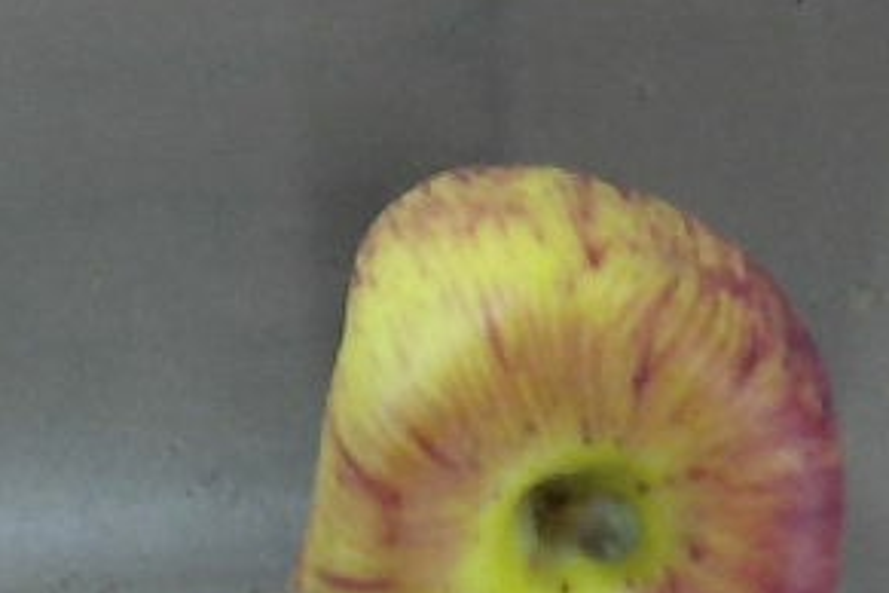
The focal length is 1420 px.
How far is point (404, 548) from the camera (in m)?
0.141
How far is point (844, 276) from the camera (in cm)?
20.9
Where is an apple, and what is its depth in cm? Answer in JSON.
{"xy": [572, 563], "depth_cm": 14.9}
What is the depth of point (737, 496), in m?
0.144
